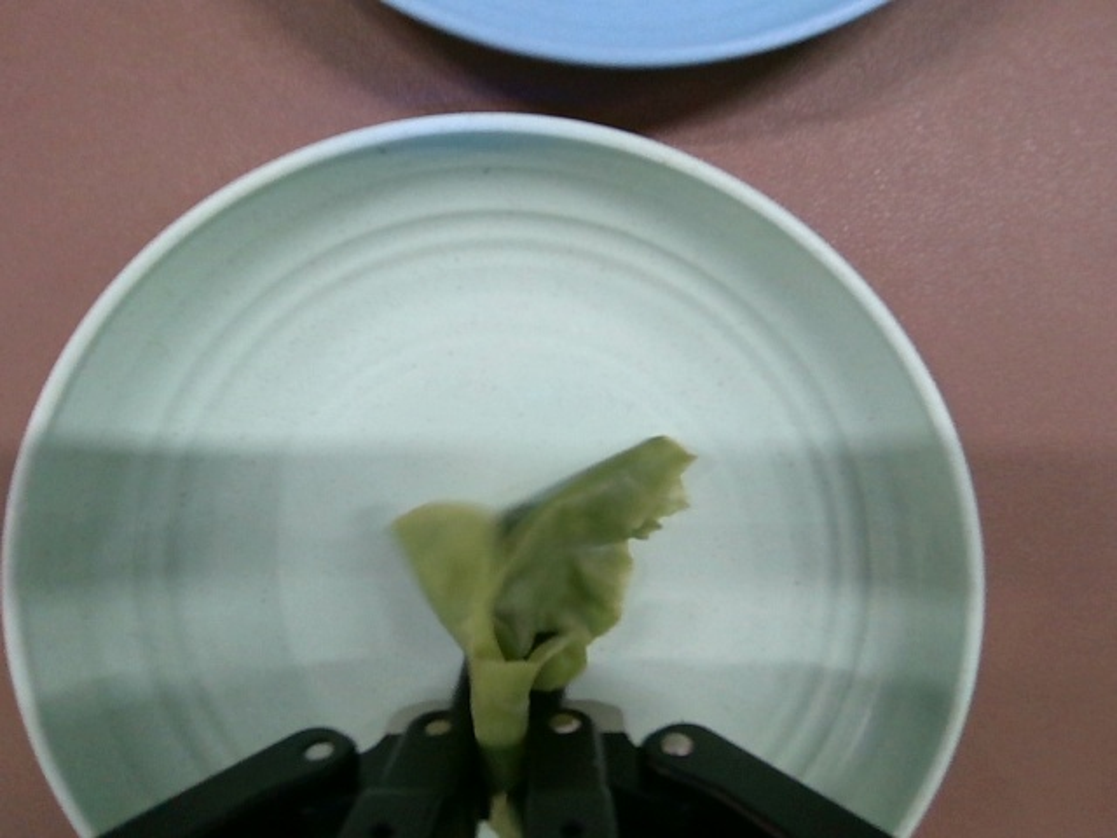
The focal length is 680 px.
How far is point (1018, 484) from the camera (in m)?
0.158
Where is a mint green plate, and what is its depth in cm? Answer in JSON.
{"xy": [264, 350], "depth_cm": 13.9}
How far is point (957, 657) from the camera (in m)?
0.147
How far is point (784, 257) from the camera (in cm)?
13.4
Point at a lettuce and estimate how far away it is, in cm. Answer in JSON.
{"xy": [550, 563], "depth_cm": 14.2}
